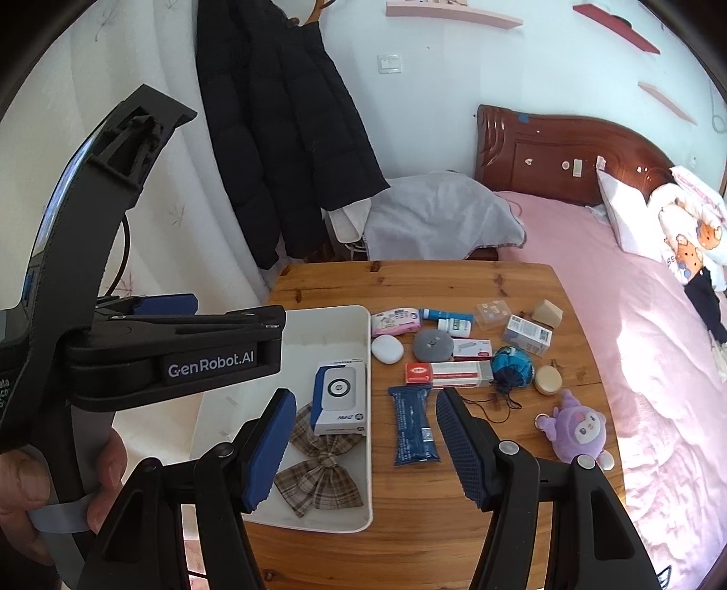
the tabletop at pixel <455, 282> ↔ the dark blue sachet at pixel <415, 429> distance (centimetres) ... 33.4
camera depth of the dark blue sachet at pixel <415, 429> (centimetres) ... 35.7
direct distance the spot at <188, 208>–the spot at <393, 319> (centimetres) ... 40.1
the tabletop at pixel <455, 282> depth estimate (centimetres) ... 57.2
